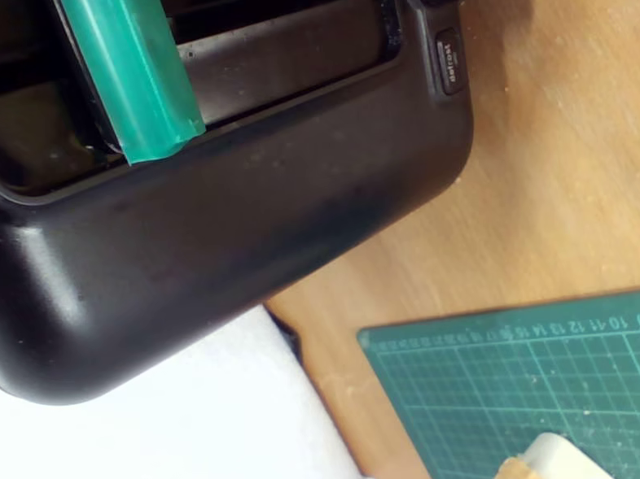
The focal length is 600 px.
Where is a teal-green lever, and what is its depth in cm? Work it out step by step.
Pixel: (116, 14)
Edges: (92, 79), (176, 47)
Size in pixels = √((176 - 92)² + (79 - 47)²) = 90 px
Actual size ≈ 2.5 cm
Distance = focal length · actual size / size in pixels = 600 · 2.5 / 90 = 16.7 cm
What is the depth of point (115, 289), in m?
0.199
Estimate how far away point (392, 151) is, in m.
0.282
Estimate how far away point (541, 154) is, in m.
0.347
